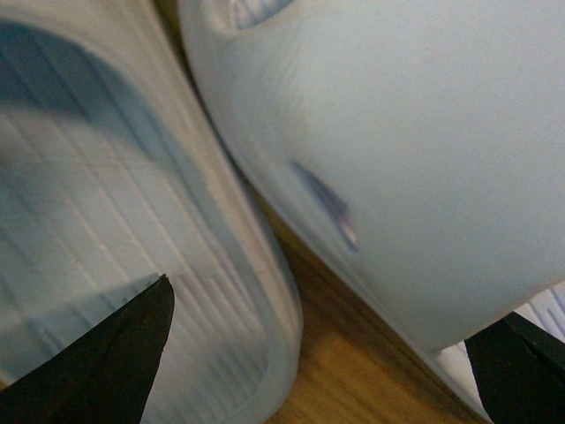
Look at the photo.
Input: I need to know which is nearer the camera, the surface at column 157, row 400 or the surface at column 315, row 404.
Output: surface at column 157, row 400
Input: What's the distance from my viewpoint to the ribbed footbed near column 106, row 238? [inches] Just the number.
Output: 3.9
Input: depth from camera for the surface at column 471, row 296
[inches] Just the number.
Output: 2.7
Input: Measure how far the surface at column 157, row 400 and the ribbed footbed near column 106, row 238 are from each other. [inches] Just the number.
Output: 2.3
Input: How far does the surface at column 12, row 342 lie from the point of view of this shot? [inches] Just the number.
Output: 4.0
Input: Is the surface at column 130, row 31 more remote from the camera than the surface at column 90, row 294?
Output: no
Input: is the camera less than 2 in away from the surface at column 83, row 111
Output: no
